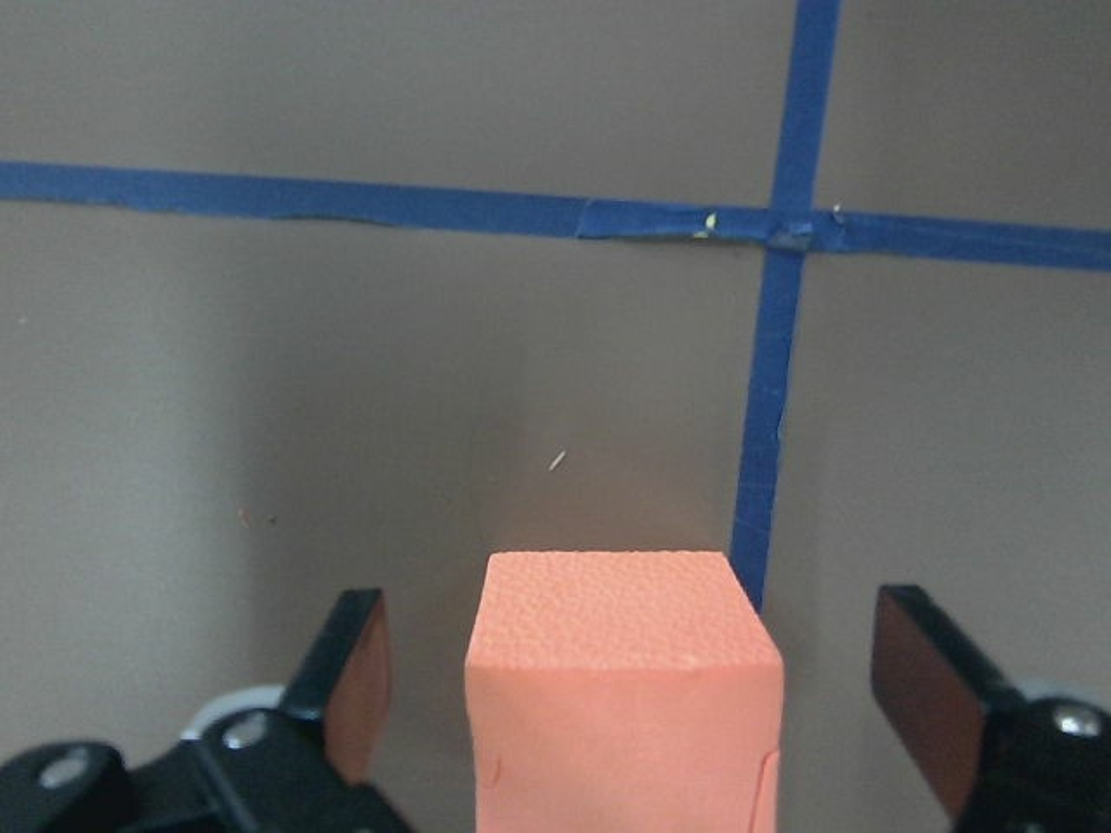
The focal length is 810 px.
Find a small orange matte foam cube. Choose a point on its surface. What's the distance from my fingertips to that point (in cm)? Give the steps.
Where the fingertips would meet: pixel (627, 611), depth ≈ 15.9 cm
Small orange matte foam cube: pixel (627, 669), depth ≈ 15.1 cm
Ahead = object depth − fingertip depth = 15.1 − 15.9 = -0.8 cm
Right of the fingertips ≈ -0.1 cm
Down from the fingertips ≈ 0.9 cm
Straight-line distance = √(ahead² + right² + down²) = √((-0.8)² + (-0.1)² + 0.9²) = 1.2 cm
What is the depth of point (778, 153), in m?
0.191
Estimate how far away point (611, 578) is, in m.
0.192
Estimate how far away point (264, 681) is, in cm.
21.5
